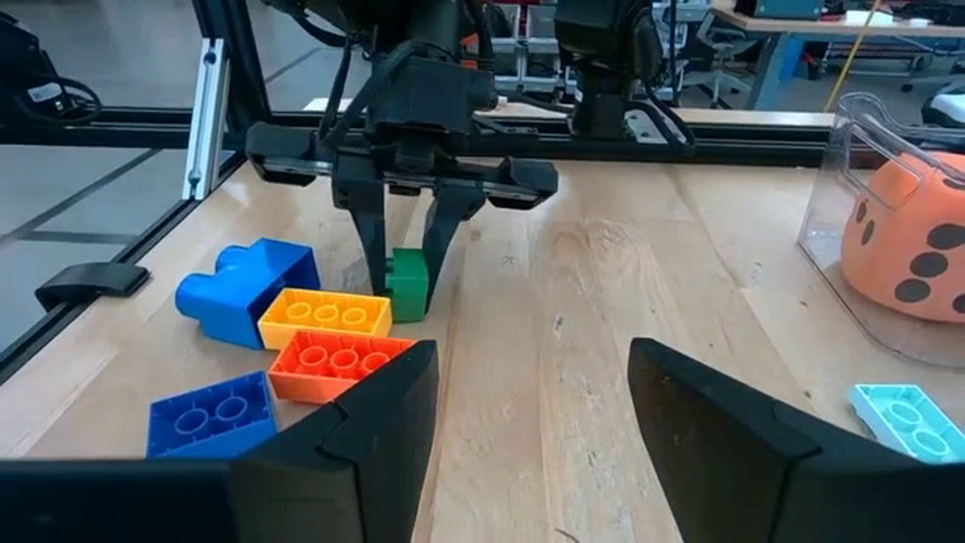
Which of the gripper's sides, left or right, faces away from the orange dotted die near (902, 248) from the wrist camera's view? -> left
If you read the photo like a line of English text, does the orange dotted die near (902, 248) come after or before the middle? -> after
